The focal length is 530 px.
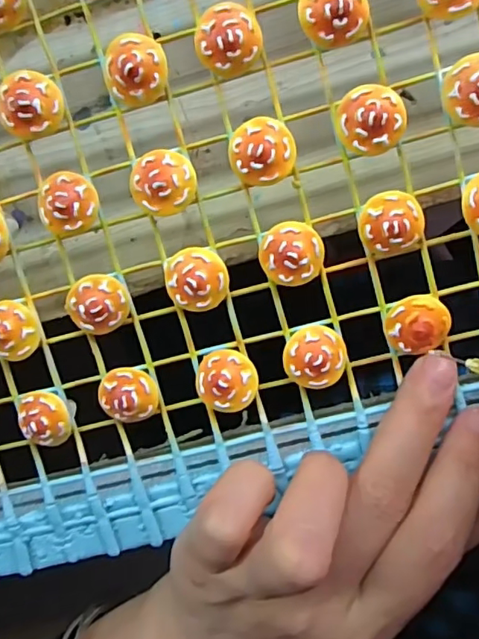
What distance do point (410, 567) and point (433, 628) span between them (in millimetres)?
100

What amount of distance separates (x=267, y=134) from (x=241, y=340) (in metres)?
0.07

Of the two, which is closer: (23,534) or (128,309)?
(128,309)

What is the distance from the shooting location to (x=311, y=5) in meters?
0.14

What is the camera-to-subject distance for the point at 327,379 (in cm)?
17.2

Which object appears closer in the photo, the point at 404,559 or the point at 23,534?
the point at 404,559

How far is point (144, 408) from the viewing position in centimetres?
17.8

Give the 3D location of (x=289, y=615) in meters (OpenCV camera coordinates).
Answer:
(0.015, 0.086, 0.166)

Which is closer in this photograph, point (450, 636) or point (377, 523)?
point (377, 523)

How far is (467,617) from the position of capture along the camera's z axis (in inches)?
9.09

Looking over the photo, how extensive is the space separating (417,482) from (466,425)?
0.076ft

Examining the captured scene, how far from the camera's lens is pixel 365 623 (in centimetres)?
16.5

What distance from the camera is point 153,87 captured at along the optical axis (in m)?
0.15

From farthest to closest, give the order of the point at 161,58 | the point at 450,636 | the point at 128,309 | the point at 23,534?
the point at 450,636
the point at 23,534
the point at 128,309
the point at 161,58

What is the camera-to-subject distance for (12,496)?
0.19 m

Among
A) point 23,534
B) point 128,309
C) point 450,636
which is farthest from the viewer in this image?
point 450,636

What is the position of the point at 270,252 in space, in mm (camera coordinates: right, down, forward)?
(10, -21, 163)

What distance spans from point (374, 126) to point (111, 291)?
0.09 meters

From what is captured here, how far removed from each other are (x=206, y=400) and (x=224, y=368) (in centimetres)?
1.2

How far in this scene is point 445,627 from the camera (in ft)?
0.76

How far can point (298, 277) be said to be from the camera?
0.16 meters

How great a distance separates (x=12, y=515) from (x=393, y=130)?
0.18 metres

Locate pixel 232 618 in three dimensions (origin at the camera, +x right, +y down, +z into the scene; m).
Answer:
(-0.002, 0.094, 0.179)
